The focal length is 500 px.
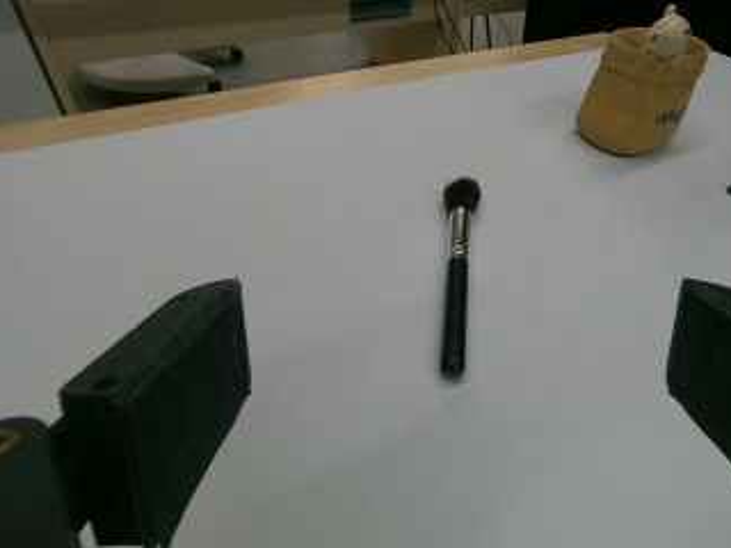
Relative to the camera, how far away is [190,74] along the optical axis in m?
1.762

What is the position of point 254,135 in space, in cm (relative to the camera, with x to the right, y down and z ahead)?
(-8.5, -10.7, 39.1)

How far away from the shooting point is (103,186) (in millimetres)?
336

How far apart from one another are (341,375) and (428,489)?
0.207 feet

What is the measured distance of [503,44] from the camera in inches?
71.56

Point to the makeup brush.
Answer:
[455, 279]

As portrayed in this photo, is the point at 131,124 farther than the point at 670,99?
Yes

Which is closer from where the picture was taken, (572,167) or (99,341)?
(99,341)

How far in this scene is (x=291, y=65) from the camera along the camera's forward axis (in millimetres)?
2080

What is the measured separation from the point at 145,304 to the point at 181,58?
6.016ft

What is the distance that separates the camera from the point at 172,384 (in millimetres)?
73

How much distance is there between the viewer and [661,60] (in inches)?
12.84

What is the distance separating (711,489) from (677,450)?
0.69 inches

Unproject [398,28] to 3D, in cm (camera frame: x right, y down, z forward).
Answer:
(12.9, -93.5, 186.7)

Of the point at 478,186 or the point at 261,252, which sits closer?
the point at 261,252

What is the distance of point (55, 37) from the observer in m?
1.214

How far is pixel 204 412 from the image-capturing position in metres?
0.082

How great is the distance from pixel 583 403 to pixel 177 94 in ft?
6.271
